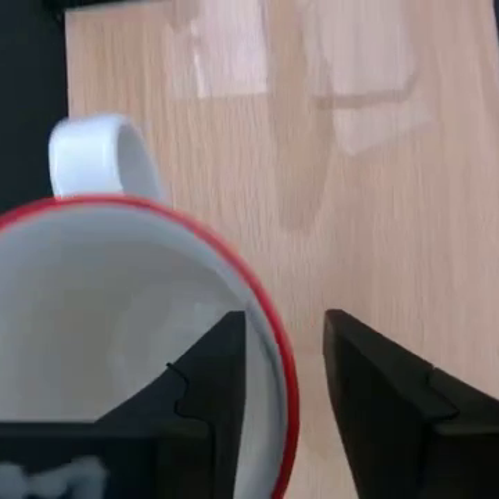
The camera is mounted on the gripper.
Operator: Is the handle located at [103, 155] at a distance of at most 0.033 meters from the gripper's fingertips, in a straight line?
Robot: Nope
Operator: Tell me if the gripper is on the right or left side of the mug located at [74, 362] as shown in the photo.
Robot: Right
Operator: To get to the handle located at [103, 155], what vertical direction in the photo does the mug located at [74, 362] need to move in?
Robot: Up
